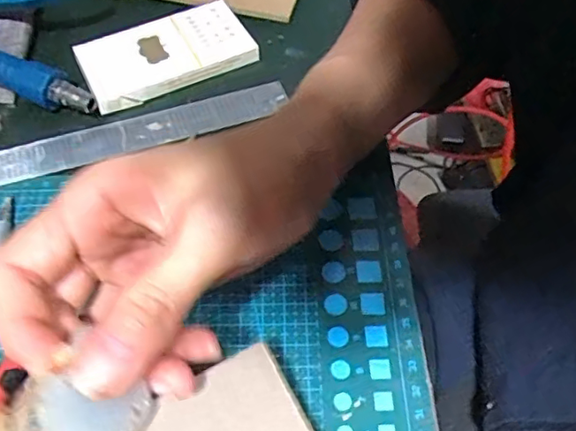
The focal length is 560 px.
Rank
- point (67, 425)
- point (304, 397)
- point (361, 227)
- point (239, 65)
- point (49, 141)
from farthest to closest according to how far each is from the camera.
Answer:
point (239, 65) > point (49, 141) > point (361, 227) > point (304, 397) > point (67, 425)

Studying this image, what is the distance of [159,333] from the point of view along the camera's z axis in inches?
6.44

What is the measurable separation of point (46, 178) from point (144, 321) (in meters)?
0.18

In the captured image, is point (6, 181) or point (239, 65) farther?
point (239, 65)

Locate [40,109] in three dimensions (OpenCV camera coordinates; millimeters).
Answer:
(-148, -64, 333)

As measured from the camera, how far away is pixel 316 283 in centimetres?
26.9

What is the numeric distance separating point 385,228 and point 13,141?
22.2cm

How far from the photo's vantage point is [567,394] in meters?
0.28

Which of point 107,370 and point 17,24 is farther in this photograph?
point 17,24

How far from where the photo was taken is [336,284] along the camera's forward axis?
26.9 centimetres

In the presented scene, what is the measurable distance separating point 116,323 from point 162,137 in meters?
0.18

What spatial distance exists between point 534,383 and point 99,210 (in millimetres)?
240

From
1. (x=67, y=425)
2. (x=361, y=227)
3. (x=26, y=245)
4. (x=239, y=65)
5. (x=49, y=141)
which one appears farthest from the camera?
(x=239, y=65)

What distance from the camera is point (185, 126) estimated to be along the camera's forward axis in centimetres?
33.0

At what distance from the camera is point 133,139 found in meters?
0.33

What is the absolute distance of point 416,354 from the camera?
249 millimetres

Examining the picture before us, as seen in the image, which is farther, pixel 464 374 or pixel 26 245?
pixel 464 374

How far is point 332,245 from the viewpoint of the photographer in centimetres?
28.0

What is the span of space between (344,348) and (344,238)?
5.8 centimetres

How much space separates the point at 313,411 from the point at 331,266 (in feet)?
0.23

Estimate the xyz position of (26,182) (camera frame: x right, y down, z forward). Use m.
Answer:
(-0.145, -0.018, 0.307)

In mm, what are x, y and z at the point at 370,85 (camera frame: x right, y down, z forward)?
(37, -58, 254)

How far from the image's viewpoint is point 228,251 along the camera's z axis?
0.17 m
